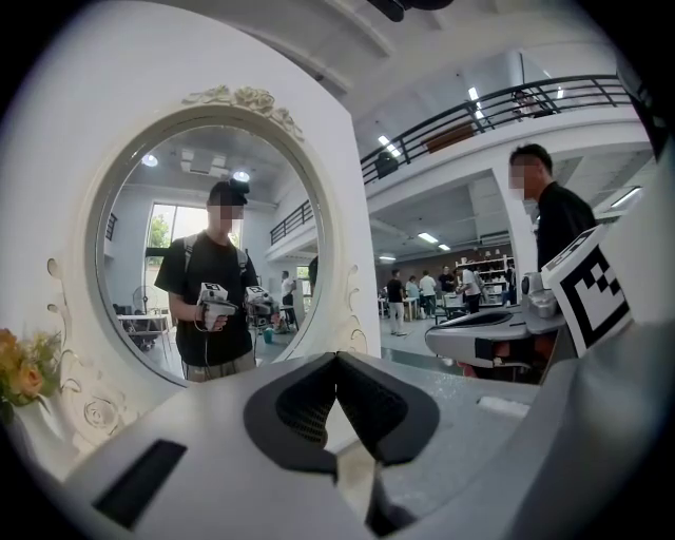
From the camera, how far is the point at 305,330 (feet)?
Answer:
about 1.1 ft
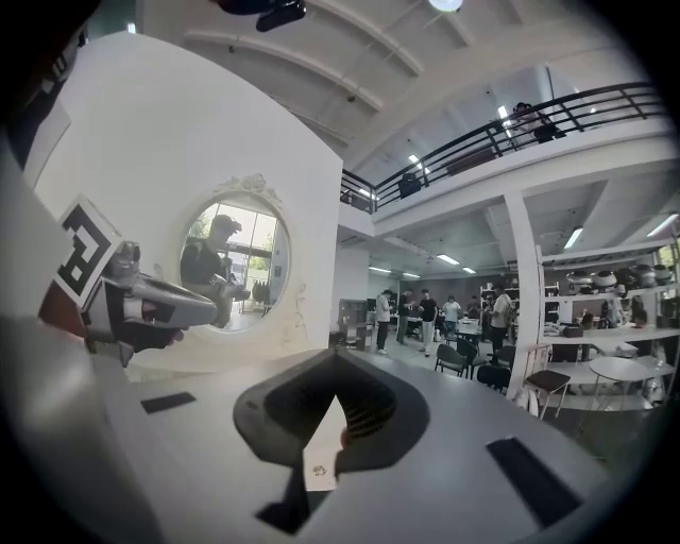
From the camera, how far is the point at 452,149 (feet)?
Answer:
about 7.0 ft
